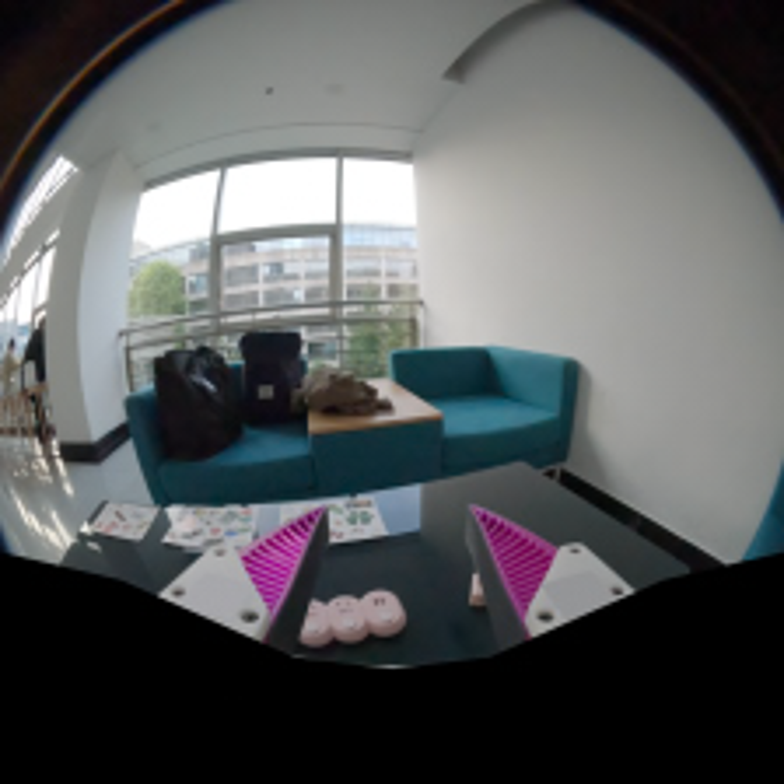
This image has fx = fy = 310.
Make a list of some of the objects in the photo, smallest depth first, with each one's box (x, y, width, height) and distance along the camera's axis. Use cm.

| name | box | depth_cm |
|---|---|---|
| pink plush toy | [301, 592, 105, 56] | 29.6 |
| black backpack | [154, 346, 88, 112] | 88.1 |
| black backpack | [238, 332, 66, 92] | 130.3 |
| teal sofa | [126, 346, 452, 158] | 146.2 |

